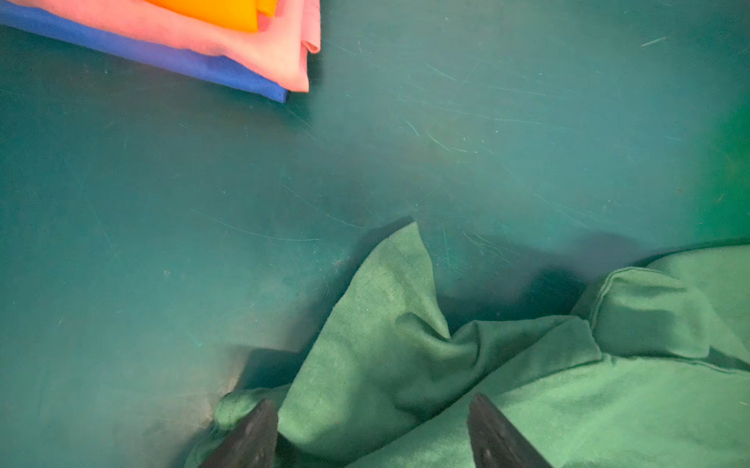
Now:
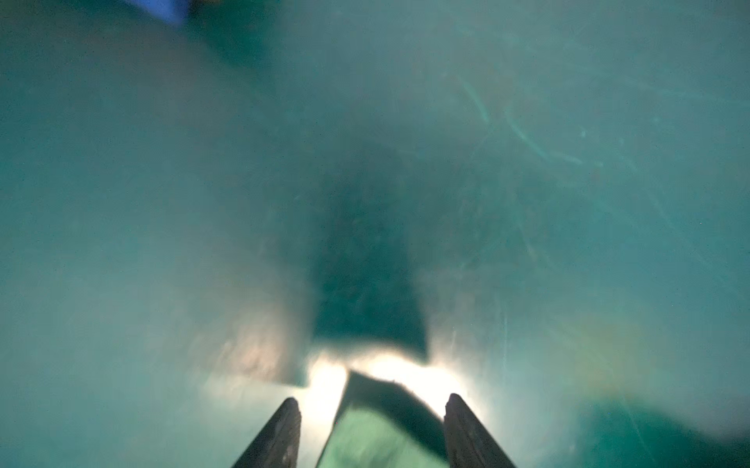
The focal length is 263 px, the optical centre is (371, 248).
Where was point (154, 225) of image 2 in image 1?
[266, 183]
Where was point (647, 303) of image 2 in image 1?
[519, 215]
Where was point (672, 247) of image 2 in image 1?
[524, 184]
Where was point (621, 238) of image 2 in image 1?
[497, 181]
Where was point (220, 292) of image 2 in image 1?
[297, 217]
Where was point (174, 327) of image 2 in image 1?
[272, 237]
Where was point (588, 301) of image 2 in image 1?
[488, 215]
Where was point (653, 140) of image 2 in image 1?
[500, 134]
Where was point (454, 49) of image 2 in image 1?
[403, 100]
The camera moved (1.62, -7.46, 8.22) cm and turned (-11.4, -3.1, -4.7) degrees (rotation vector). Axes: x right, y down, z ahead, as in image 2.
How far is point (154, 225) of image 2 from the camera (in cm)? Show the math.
Same point in image 1: (266, 183)
Lens distortion: small
Without the rotation = (266, 183) rotated by (11.4, 3.1, 4.7) degrees = (283, 117)
Parallax in x = 283 - 154 = 129 px
Pixels from centre = 283 - 371 = -88 px
Depth = (focal length · move right - pixels from centre · move ahead) / parallax = (263 · 1.62 - (-88) · 8.22) / 129 = (426.06 - (-723.36)) / 129 = 1149.42 / 129 = 8.9 cm
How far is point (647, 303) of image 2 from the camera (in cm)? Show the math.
Same point in image 1: (519, 215)
Lens distortion: small
Without the rotation = (519, 215) rotated by (11.4, 3.1, 4.7) degrees = (550, 172)
Parallax in y = 172 - 303 = -131 px
Pixels from centre = 172 - 248 = -76 px
Depth = (focal length · move down - pixels from centre · move ahead) / parallax = (263 · (-7.46) - (-76) · 8.22) / (-131) = (-1961.98 - (-624.72)) / (-131) = -1337.26 / (-131) = 10.2 cm
